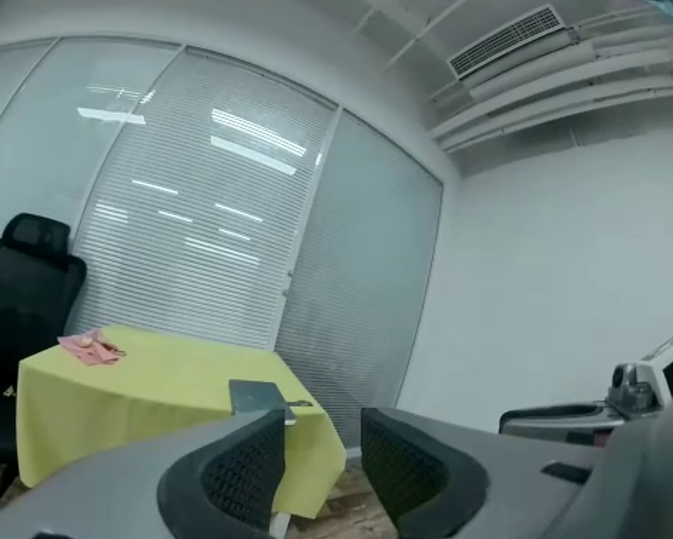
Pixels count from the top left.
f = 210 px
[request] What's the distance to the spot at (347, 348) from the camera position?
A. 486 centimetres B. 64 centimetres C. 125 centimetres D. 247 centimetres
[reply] C
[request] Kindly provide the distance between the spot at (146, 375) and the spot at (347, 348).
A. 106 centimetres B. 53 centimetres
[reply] A
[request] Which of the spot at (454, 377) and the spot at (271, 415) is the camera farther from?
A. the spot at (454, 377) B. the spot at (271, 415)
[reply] A
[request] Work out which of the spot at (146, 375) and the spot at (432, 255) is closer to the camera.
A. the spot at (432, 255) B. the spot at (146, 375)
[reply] B
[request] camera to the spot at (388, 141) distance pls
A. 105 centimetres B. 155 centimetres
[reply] B
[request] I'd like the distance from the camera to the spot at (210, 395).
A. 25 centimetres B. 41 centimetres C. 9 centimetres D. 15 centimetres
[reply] B
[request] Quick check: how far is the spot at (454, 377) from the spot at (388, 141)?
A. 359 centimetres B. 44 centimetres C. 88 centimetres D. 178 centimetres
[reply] D
